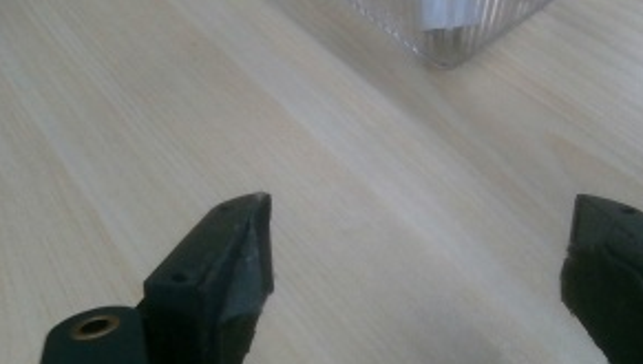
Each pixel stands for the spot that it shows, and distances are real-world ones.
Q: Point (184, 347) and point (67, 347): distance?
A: Approx. 1.4 cm
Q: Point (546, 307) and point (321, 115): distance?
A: Approx. 11.2 cm
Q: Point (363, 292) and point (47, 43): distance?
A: Approx. 19.7 cm
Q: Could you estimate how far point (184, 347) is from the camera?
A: Approx. 6.9 cm
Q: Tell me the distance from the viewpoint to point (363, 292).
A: Approx. 15.8 cm
